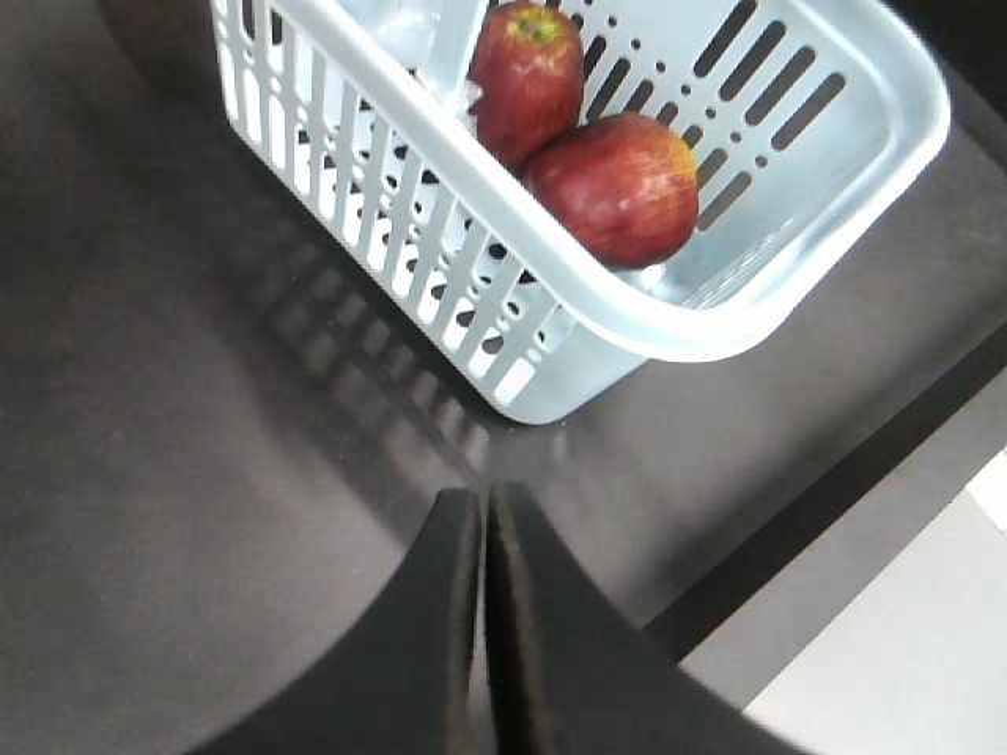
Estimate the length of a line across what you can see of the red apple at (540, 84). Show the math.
Real span ≈ 4.7 cm
Opposite edges: (480, 84), (582, 84)
Span in pixels = 582 - 480 = 102 px
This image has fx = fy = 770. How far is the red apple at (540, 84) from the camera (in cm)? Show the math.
Distance = focal length * real span / span in pixels = 770 * 4.7 / 102 = 35.5 cm
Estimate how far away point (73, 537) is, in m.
0.281
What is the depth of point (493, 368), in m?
0.320
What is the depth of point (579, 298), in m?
0.220
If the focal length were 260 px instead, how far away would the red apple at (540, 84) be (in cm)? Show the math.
Distance = focal length * real span / span in pixels = 260 * 4.7 / 102 = 12.0 cm
